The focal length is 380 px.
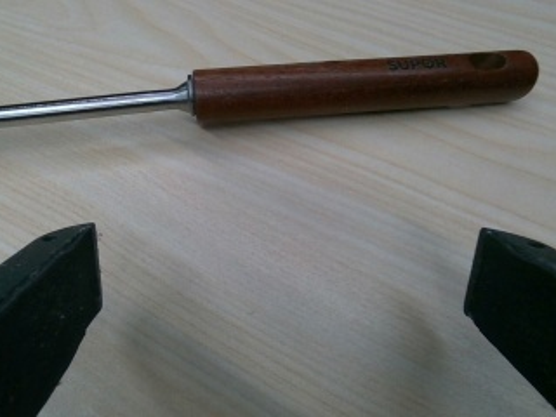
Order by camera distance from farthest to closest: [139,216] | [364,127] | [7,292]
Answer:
[364,127] > [139,216] > [7,292]

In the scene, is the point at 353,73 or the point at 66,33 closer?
the point at 353,73

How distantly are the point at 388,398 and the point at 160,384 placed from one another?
0.058 m

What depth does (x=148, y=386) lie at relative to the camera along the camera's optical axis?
0.094 m

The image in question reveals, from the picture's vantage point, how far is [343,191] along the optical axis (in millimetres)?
128

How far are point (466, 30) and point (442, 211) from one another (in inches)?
3.84

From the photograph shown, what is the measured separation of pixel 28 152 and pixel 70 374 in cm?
7.8

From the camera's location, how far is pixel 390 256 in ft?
0.387

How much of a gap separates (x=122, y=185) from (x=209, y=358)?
63 millimetres

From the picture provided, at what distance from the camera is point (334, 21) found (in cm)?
17.1

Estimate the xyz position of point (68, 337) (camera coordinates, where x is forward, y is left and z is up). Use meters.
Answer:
(0.067, 0.039, -0.024)

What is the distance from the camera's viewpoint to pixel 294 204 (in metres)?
0.124

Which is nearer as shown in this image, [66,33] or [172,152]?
[172,152]

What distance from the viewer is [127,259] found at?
0.360 feet

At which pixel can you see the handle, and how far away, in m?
(364, 84), 0.131 m

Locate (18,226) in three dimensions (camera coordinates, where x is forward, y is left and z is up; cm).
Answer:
(11.1, 8.1, -0.6)

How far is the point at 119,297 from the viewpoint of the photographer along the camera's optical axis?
104 mm

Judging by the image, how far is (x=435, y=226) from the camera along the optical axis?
0.124m
